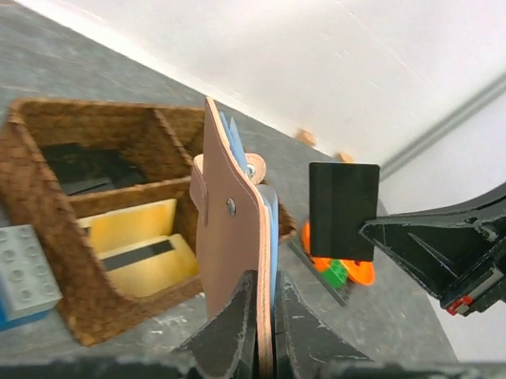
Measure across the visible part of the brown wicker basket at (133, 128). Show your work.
Physical span ~ 21.5 cm
Opposite edges: (94, 344), (96, 102)
Span in pixels = sqrt((96 - 94)**2 + (344 - 102)**2) = 242 px
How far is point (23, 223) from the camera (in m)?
0.325
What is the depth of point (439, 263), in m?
0.313
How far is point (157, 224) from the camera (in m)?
0.409
